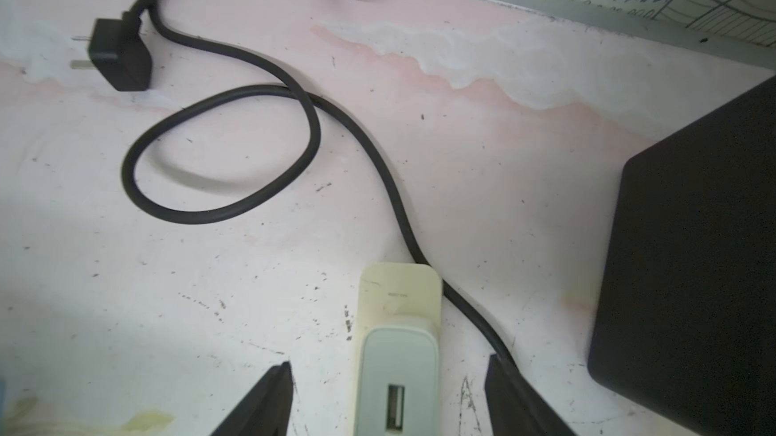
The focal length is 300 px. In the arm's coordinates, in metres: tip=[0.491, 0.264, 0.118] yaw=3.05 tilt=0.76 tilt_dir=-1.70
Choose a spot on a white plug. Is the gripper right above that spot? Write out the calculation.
White plug: at (399, 400)
Spot straight below the gripper: (388, 379)
Offset right in the picture ≈ 0.004 m
Offset up in the picture ≈ -0.006 m
Picture right, in the arm's axes = (cos(yaw), sin(yaw)) = (cos(3.05), sin(3.05)) = (-0.996, 0.091)
Picture up, in the arm's axes = (-sin(yaw), cos(yaw)) = (-0.091, -0.996)
Move = offset right × picture right + offset up × picture up = 0.004 × (-0.996, 0.091) + (-0.006) × (-0.091, -0.996) = (-0.003, 0.006) m
Target = tip + move = (0.491, 0.264) + (-0.003, 0.006) = (0.488, 0.270) m
Distance to move = √((-0.003)² + 0.006²) = 0.007 m
Lined up (within 0.02 m)? 0.007 < 0.02, so yes
